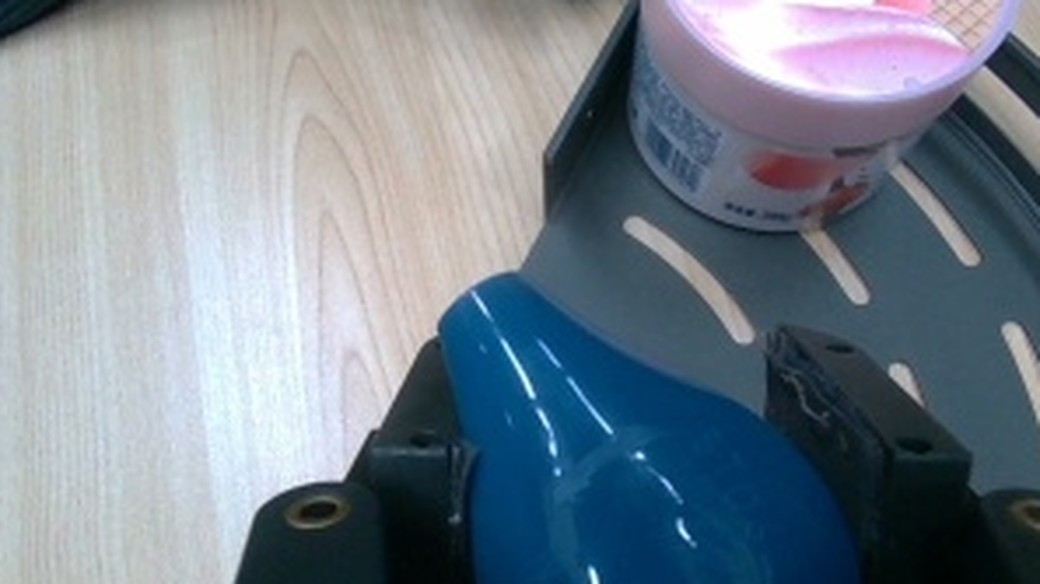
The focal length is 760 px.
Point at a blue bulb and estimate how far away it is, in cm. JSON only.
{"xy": [667, 564], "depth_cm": 7.0}
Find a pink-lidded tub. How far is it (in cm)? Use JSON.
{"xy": [821, 36], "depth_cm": 18.8}
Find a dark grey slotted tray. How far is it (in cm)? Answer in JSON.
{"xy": [940, 309], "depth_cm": 24.1}
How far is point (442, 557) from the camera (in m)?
0.078
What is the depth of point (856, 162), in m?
0.209
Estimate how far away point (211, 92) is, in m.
0.266
